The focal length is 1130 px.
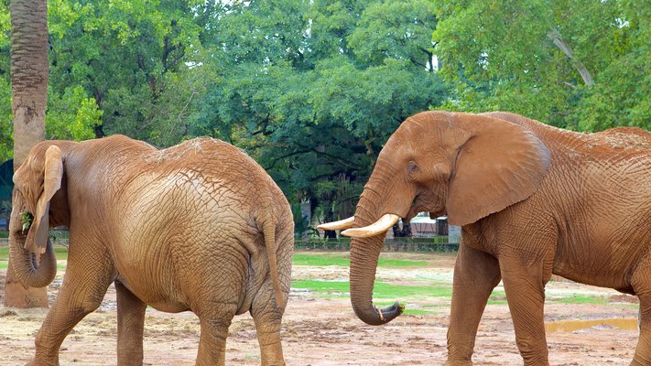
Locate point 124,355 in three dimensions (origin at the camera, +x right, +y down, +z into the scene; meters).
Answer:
(-1.81, 1.55, 10.14)

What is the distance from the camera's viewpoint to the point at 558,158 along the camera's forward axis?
10.7 meters

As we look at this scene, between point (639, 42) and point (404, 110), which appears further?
point (404, 110)

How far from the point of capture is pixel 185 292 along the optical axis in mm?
9246

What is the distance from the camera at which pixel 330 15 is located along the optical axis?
52.4 metres

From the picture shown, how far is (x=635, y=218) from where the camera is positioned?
10562mm

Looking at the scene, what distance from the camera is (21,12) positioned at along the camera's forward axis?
17907mm

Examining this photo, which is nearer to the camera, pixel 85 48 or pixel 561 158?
pixel 561 158

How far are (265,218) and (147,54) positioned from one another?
4311cm

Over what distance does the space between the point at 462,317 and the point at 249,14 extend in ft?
136

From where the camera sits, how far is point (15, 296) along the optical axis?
17.7 metres

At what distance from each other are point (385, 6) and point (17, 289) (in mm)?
32985

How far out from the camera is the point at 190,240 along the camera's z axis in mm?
9128

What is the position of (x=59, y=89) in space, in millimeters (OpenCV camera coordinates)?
(-11615, -4089, 49356)

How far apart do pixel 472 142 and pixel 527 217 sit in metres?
0.88

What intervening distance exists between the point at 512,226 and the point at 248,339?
6.30m

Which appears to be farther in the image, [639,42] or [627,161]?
[639,42]

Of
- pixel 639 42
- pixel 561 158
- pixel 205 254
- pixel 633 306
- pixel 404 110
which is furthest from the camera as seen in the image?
pixel 404 110

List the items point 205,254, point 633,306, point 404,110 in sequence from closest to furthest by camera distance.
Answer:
point 205,254, point 633,306, point 404,110

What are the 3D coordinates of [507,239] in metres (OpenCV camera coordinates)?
(1.69, 0.52, 10.43)

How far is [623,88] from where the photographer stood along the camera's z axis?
124ft

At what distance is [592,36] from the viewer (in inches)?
1603

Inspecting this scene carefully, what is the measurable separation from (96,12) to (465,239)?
133ft
